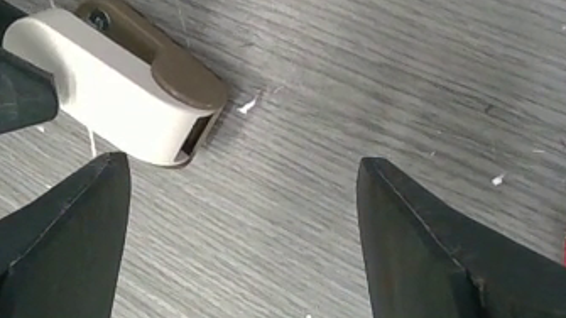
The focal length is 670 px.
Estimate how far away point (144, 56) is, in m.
0.22
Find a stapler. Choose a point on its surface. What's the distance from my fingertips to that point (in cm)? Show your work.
Where the fingertips would meet: pixel (241, 172), depth ≈ 14.9 cm
Stapler: pixel (127, 80), depth ≈ 19.3 cm
Ahead = object depth - fingertip depth = 19.3 - 14.9 = 4.4 cm
Right of the fingertips ≈ -3.4 cm
Down from the fingertips ≈ -2.1 cm
Total distance = √(ahead² + right² + down²) = √(4.4² + (-3.4)² + (-2.1)²) = 5.9 cm
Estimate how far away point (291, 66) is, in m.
0.20
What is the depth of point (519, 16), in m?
0.17
